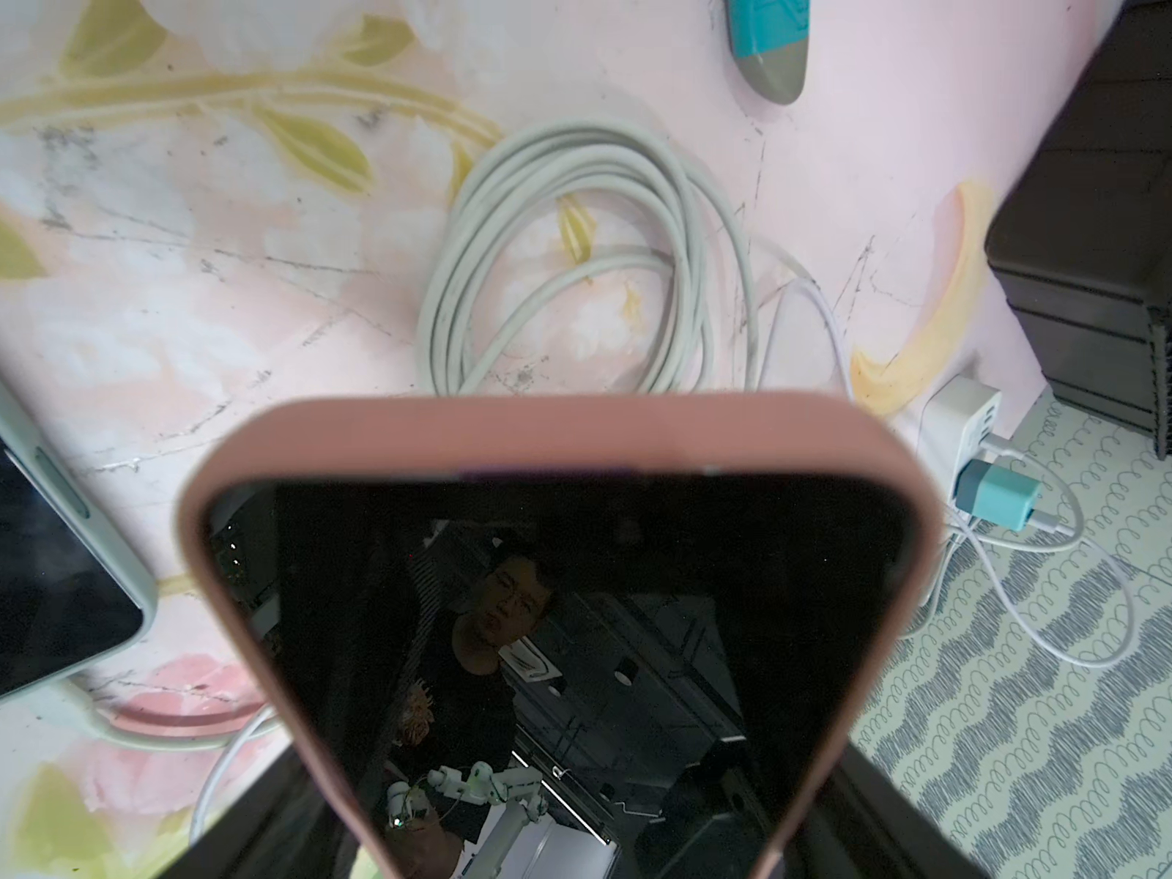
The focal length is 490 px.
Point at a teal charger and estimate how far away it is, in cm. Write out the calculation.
Position in the image: (995, 495)
Opposite edges: (987, 522), (1004, 467)
Size in the image = √((1004 - 987)² + (522 - 467)²) = 58 px
True size ≈ 4.5 cm
Distance = focal length × true size / size in the image = 490 × 4.5 / 58 = 38.0 cm
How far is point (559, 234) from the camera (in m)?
0.181
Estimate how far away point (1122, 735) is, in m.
0.490
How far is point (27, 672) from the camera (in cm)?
14.1
